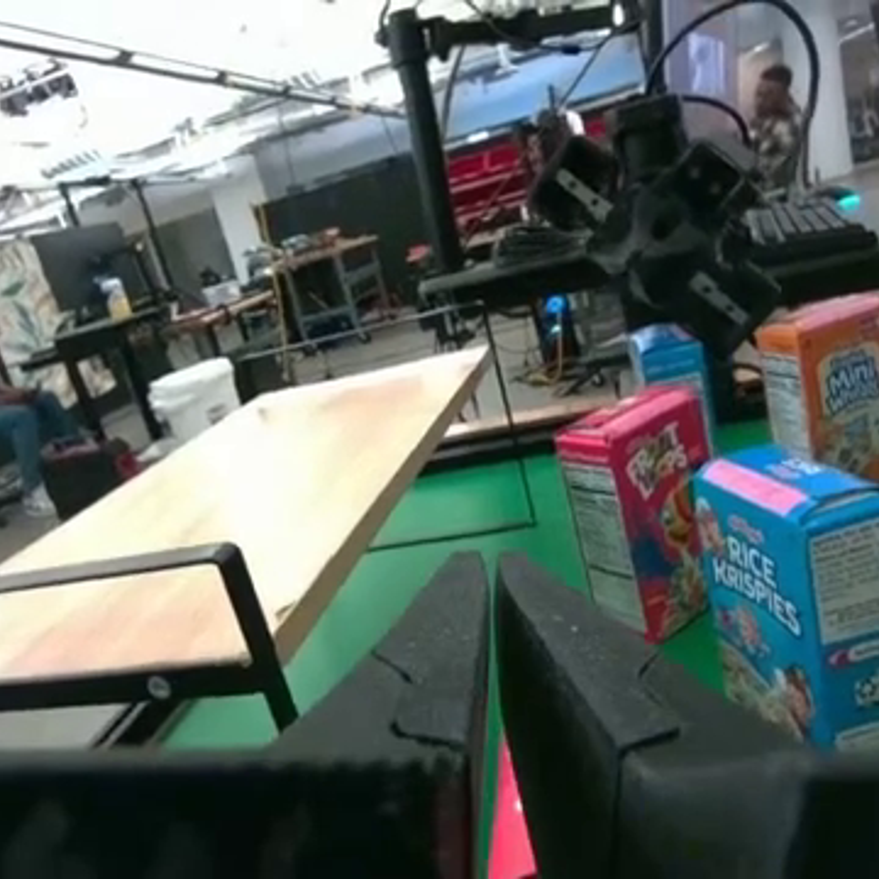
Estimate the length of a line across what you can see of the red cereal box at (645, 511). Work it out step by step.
Actual span ≈ 12.9 cm
Edges: (624, 402), (670, 634)
Span in the image = √((670 − 624)² + (634 − 402)²) = 237 px
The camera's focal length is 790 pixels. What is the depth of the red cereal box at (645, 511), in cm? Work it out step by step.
Depth = focal length × actual span ÷ span in the image = 790 × 12.9 ÷ 237 = 43.0 cm
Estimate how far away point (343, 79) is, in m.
4.651
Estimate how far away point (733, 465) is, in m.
0.322
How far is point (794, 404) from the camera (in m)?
0.520
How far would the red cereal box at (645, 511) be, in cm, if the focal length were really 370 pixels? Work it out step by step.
Depth = focal length × actual span ÷ span in the image = 370 × 12.9 ÷ 237 = 20.1 cm
